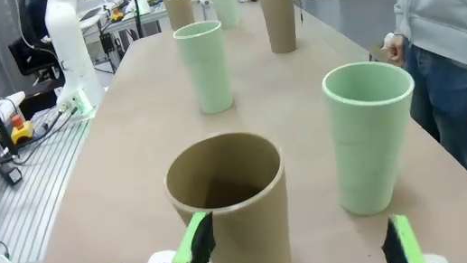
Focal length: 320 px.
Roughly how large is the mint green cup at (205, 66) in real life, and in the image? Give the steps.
True span ≈ 17.7 cm
Endpoints: (195, 23), (217, 112)
Span in pixels = √((217 − 195)² + (112 − 23)²) = 92 px
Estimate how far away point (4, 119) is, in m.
0.87
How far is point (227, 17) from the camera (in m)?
1.06
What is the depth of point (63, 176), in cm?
72.8
